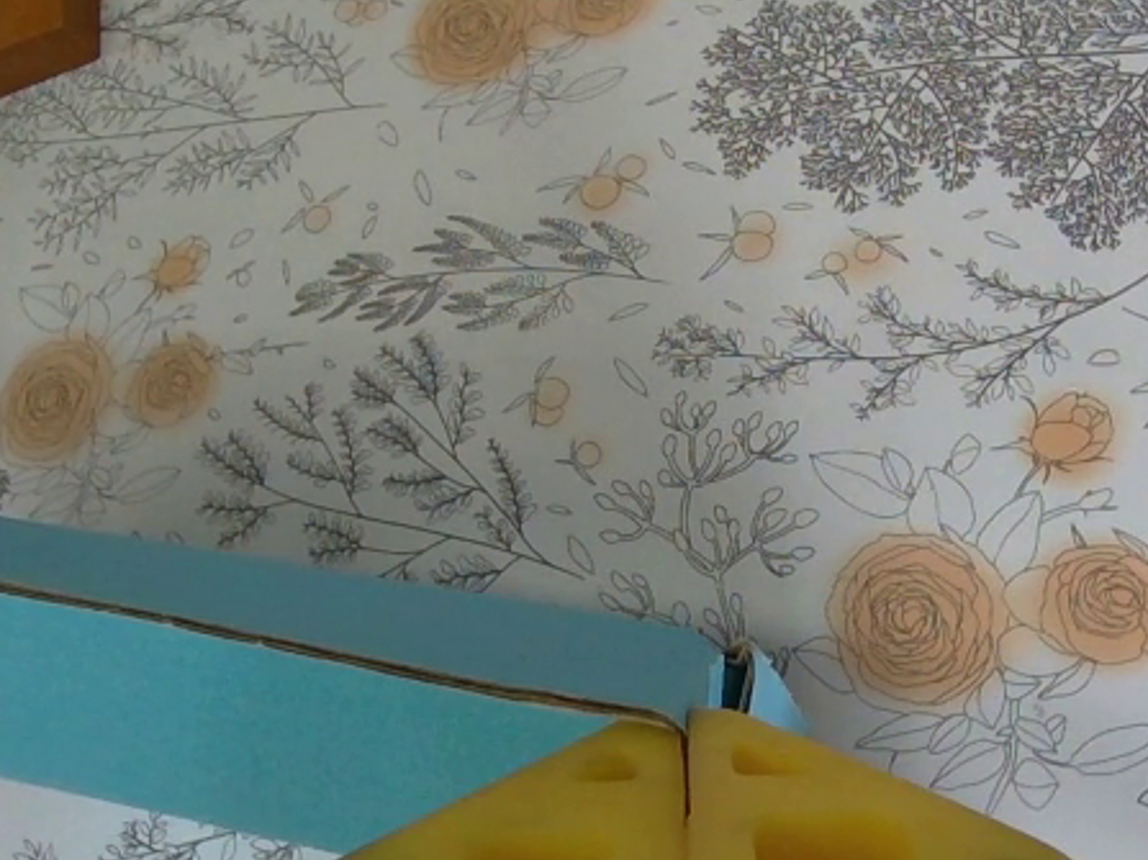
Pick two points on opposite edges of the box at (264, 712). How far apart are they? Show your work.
True span ≈ 3.2 cm
Edge pixels: (246, 829), (287, 565)
Span in pixels = √((287 − 246)² + (829 − 565)²) = 267 px
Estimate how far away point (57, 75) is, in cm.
34.9
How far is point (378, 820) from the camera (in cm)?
10.4
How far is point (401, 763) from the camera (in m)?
0.10
